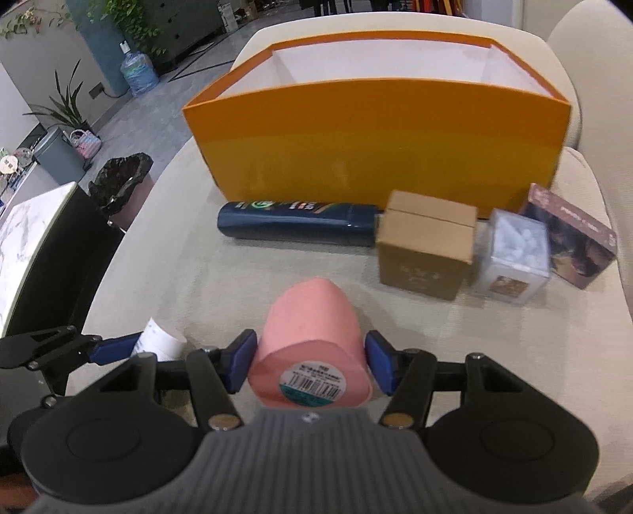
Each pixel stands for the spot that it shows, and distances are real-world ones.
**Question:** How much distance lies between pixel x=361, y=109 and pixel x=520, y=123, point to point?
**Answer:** 10.5 cm

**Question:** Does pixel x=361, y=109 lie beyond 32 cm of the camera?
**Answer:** No

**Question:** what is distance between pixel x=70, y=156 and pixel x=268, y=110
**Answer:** 191.9 cm

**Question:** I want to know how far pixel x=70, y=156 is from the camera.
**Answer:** 126.4 cm

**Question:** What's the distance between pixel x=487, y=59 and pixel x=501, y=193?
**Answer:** 21.1 cm

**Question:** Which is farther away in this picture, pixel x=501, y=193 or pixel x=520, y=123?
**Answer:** Pixel x=501, y=193

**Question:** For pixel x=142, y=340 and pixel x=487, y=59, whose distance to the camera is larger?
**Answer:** Pixel x=487, y=59

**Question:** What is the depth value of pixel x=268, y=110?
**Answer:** 18.0 cm

